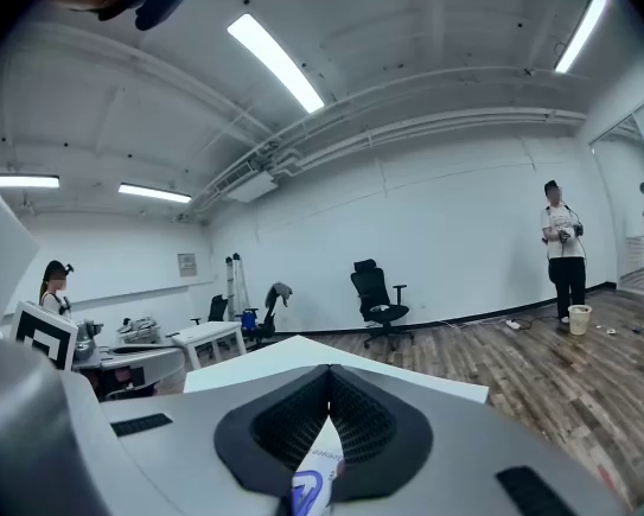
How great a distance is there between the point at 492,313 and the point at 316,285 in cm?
283.8

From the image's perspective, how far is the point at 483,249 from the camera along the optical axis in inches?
77.18

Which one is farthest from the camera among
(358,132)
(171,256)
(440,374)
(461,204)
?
(171,256)

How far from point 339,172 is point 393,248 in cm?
152.6

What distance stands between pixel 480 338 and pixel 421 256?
4.371ft

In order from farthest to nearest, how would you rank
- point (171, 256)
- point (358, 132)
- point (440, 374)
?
point (171, 256)
point (358, 132)
point (440, 374)

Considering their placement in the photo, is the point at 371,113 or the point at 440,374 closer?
the point at 440,374

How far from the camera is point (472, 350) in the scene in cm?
137.5

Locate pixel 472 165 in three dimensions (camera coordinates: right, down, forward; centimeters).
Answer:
(215.2, -140.8, 198.4)

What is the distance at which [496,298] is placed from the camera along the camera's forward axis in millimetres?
1863

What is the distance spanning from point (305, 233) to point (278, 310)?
158.6 cm

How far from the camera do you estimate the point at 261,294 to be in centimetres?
353.6

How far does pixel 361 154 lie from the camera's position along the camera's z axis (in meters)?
2.696

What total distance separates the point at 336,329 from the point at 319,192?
7.727 ft

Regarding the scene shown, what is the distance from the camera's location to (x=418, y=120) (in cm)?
181.5

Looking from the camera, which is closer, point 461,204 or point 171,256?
point 461,204

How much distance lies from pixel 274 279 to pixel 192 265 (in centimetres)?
211.3

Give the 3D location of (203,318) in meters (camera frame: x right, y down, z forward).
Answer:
(-2.766, 1.342, 3.588)

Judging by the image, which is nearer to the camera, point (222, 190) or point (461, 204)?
point (461, 204)

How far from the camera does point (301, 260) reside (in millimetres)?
3149

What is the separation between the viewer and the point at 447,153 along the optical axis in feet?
7.002

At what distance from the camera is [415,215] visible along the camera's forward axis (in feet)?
7.777

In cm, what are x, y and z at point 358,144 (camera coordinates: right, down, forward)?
(48.5, -157.2, 223.3)
